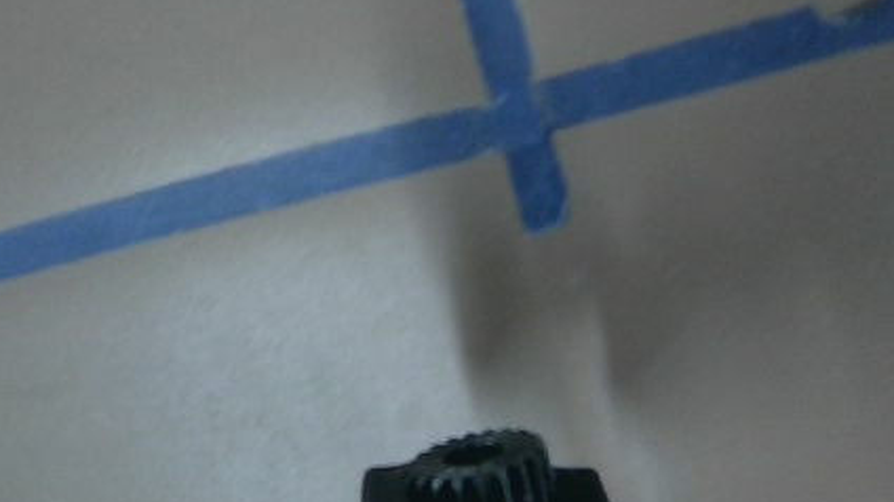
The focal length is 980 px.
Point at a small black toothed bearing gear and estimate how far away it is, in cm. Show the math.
Location: (481, 484)
Endpoints: (412, 494), (549, 494)
Apparent span = 549 − 412 = 137 px
Actual span ≈ 2.0 cm
Distance from the camera = focal length × actual span ÷ apparent span = 980 × 2.0 ÷ 137 = 14.3 cm
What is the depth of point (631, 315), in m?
0.183
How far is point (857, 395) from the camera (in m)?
0.179
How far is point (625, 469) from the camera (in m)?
0.187
